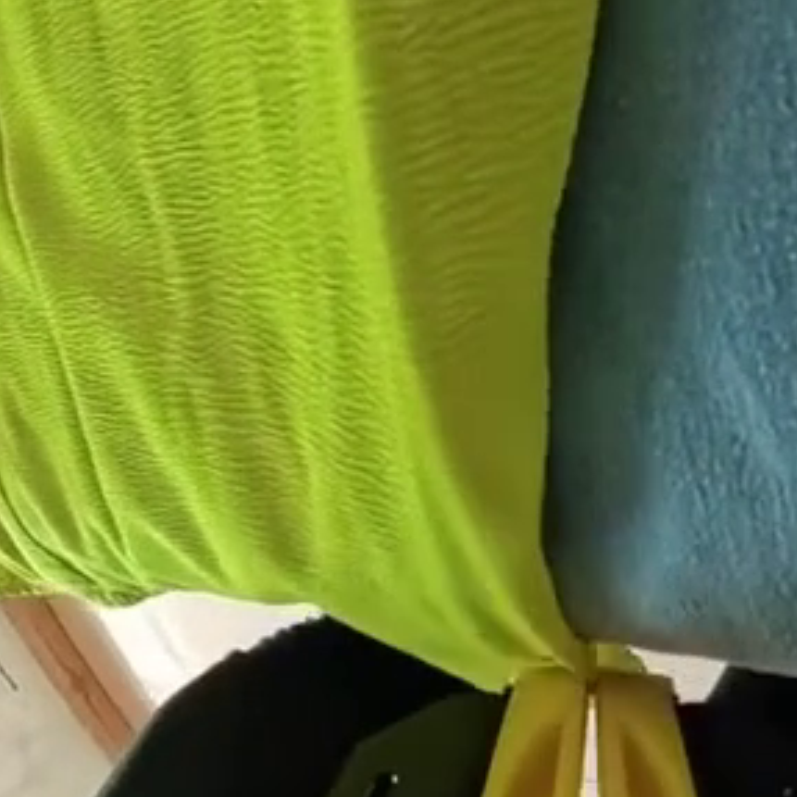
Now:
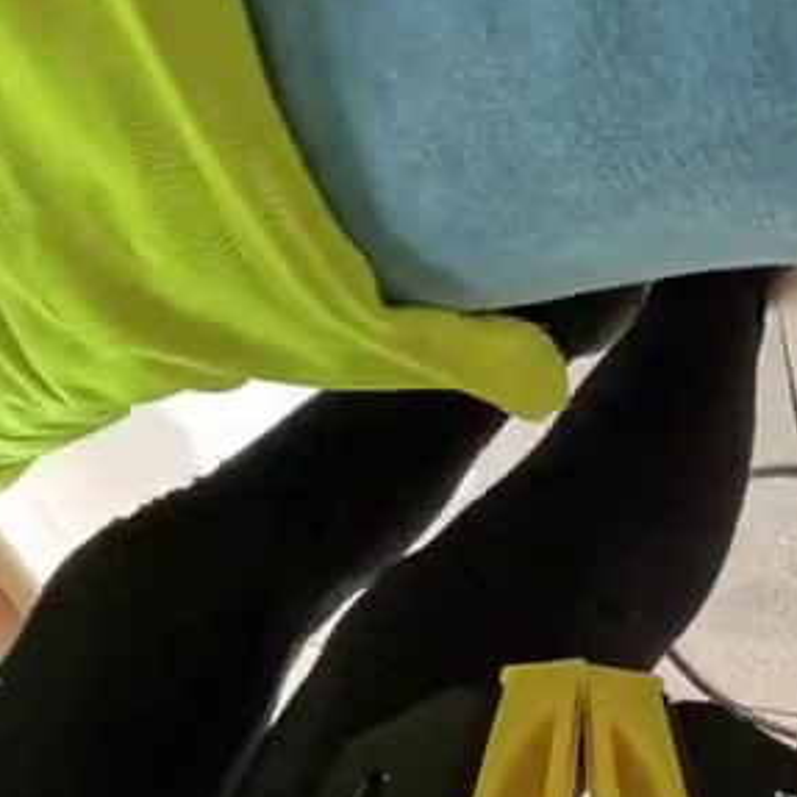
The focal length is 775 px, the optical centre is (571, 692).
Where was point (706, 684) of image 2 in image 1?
out of view
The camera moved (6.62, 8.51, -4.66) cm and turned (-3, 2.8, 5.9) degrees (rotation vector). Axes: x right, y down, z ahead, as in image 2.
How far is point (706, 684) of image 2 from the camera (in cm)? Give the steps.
Match in image 1: out of view, so can't triangulate
Depth ≈ 97.1 cm
